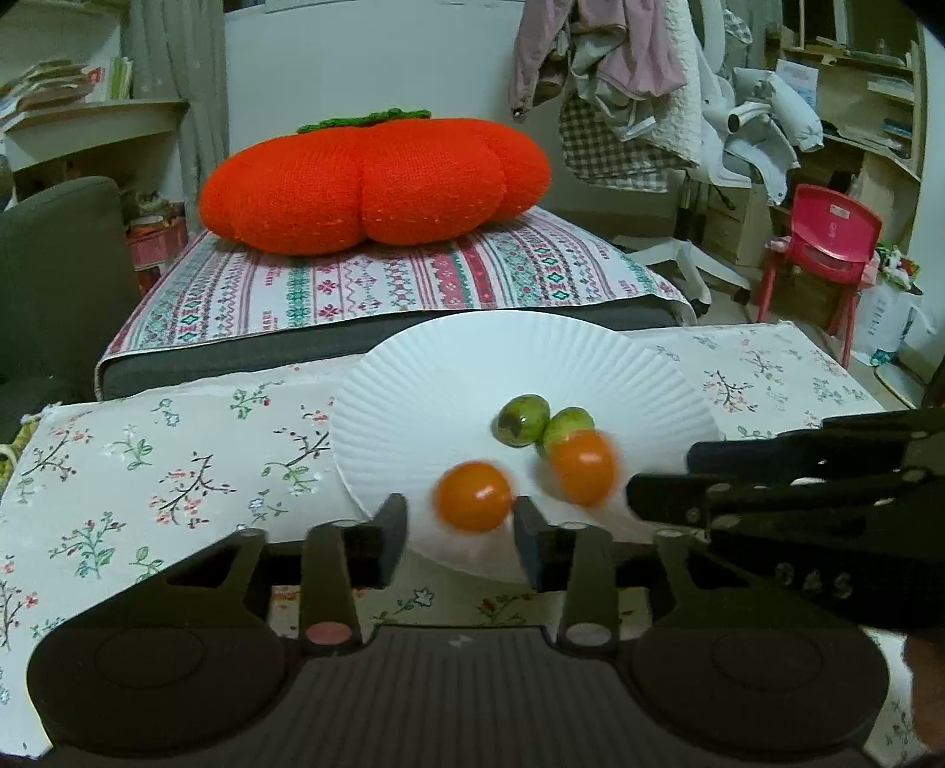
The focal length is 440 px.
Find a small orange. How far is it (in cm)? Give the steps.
Pixel: (473, 491)
Opposite edges: (443, 475), (504, 518)
Size in the image = √((504 − 443)² + (518 − 475)²) = 75 px
True size ≈ 2.6 cm
Depth = focal length × true size / size in the image = 440 × 2.6 / 75 = 15.3 cm
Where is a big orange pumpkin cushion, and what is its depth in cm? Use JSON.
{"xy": [398, 182], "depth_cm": 30.6}
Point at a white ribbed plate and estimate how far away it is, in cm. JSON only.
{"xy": [414, 412], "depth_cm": 25.7}
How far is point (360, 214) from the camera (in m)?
0.32
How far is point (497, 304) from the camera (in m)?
0.35
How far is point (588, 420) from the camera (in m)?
0.24
